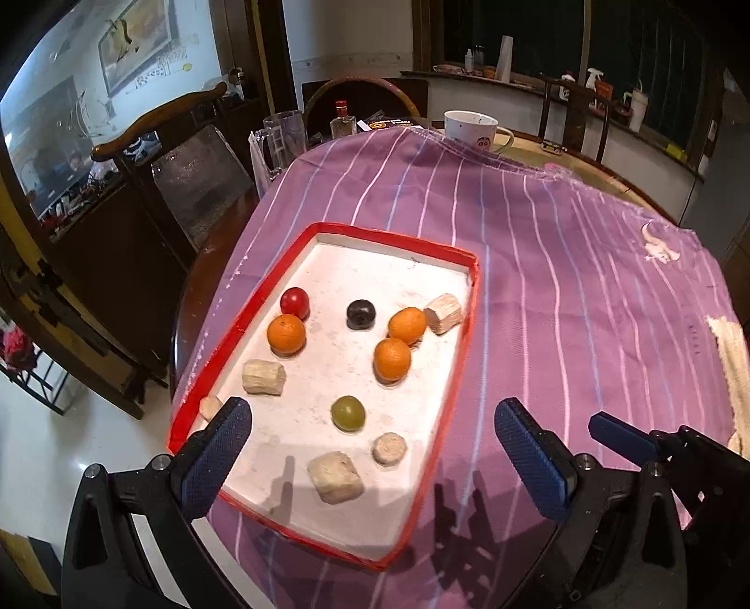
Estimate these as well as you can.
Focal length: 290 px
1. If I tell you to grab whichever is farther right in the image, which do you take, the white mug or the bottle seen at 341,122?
the white mug
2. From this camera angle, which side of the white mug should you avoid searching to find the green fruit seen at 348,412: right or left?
right
